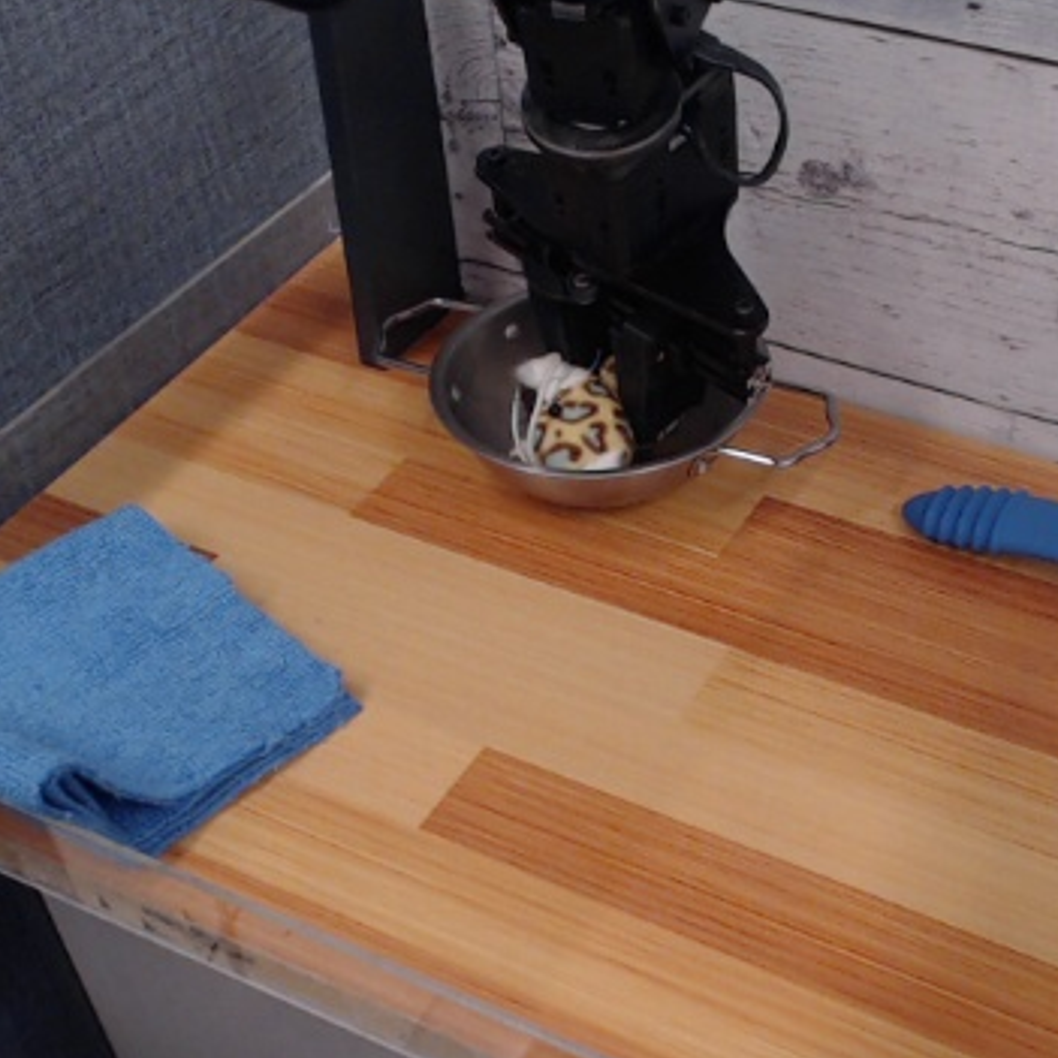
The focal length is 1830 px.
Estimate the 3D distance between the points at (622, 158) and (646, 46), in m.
0.026
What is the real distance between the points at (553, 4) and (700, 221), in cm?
8.3
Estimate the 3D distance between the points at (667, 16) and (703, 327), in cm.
9.3
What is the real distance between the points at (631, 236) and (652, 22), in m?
0.057
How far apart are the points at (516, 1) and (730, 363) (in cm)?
10.7
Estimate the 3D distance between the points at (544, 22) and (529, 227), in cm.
9.7
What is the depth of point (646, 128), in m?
0.442
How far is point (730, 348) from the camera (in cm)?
48.6
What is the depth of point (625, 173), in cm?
45.2
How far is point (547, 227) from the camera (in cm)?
48.9
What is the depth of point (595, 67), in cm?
43.0
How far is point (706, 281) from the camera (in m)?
0.475
